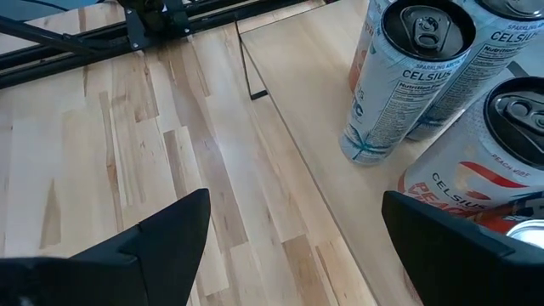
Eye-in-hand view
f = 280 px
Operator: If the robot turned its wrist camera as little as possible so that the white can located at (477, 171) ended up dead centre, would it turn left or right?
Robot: right
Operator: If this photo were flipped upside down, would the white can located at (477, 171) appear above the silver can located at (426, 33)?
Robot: yes
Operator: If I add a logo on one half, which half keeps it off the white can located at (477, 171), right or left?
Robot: left
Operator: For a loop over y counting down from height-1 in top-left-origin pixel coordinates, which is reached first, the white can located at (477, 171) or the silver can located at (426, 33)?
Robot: the white can
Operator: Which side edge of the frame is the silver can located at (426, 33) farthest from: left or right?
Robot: left
